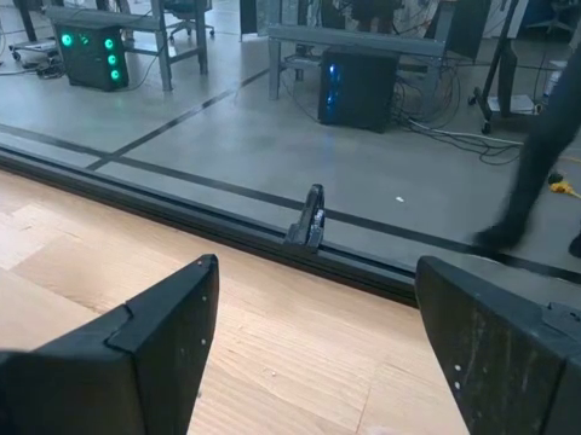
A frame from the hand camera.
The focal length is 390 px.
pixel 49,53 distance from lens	3.3m
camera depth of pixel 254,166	2.1m
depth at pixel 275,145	2.3m
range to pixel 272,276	0.3m
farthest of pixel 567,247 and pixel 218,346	pixel 567,247
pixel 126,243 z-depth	0.3m
